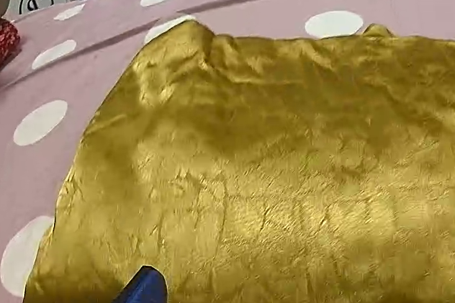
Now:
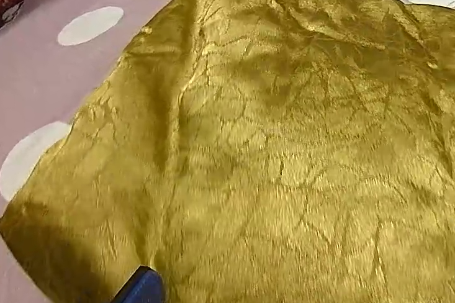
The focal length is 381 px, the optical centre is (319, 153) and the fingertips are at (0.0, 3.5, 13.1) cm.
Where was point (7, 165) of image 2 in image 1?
[5, 264]
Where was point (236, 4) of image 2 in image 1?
[173, 73]
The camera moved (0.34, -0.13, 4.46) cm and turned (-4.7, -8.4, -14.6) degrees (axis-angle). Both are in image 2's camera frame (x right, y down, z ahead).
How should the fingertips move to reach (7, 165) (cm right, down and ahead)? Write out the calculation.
Same point in image 1: (5, 264)
Lens distortion: too large to triangulate
Depth ≈ 20.9 cm
Right of the camera ≈ -22.9 cm
Down from the camera ≈ 0.9 cm
From the fingertips = (right, down, depth) - fingertips = (-22.9, 0.9, 20.9) - (0.0, 3.5, 13.1) = (-22.9, -2.6, 7.8) cm
Is that point where the fingertips would close? no
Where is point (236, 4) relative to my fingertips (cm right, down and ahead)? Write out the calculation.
Same point in image 1: (173, 73)
Lens distortion: too large to triangulate
Depth ≈ 19.2 cm
Right of the camera ≈ -4.5 cm
Down from the camera ≈ -8.1 cm
From the fingertips = (right, down, depth) - fingertips = (-4.5, -8.1, 19.2) - (0.0, 3.5, 13.1) = (-4.5, -11.6, 6.1) cm
Is that point where the fingertips would close? no
